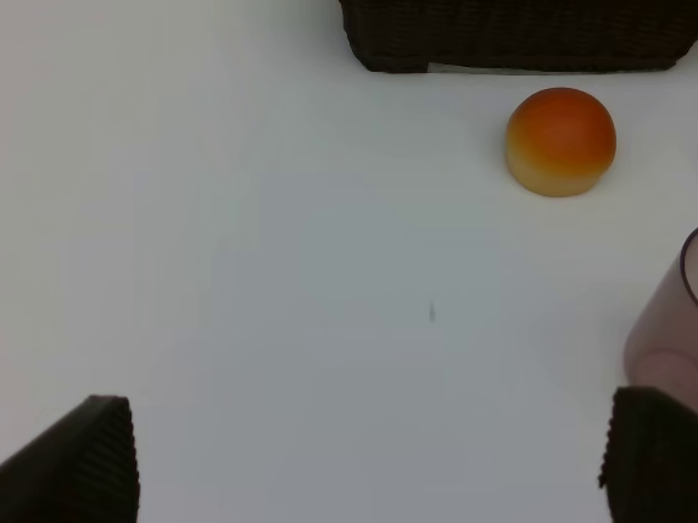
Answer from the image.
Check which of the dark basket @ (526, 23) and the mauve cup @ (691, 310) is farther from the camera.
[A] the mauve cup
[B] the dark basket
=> B
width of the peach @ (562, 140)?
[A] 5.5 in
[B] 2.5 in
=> B
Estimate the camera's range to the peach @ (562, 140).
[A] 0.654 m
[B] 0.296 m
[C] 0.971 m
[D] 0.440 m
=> D
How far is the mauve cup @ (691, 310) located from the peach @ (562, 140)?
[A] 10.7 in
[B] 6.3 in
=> B
